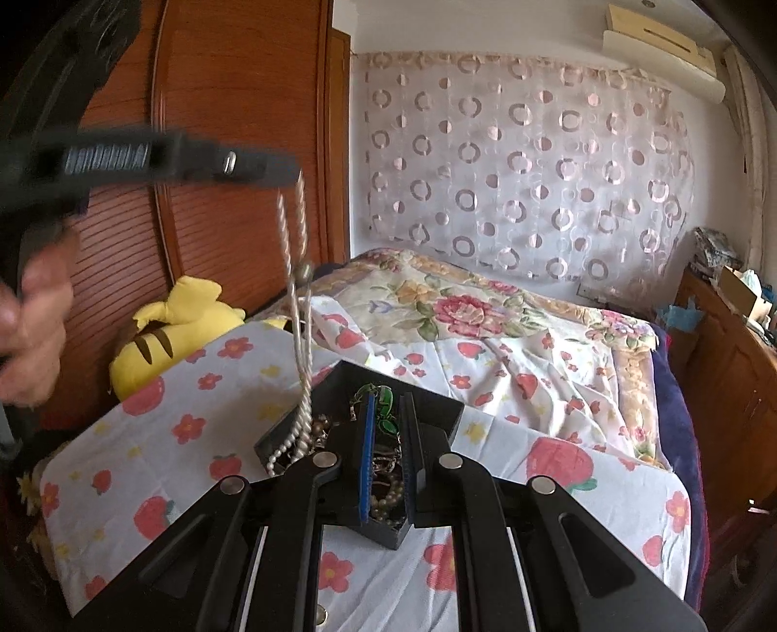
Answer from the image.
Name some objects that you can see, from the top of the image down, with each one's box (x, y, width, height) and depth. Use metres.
1. patterned curtain: [354, 52, 339, 253], 1.460 m
2. floral blanket: [40, 251, 651, 381], 0.665 m
3. yellow plush toy: [109, 276, 136, 125], 0.609 m
4. black box: [254, 360, 210, 190], 0.284 m

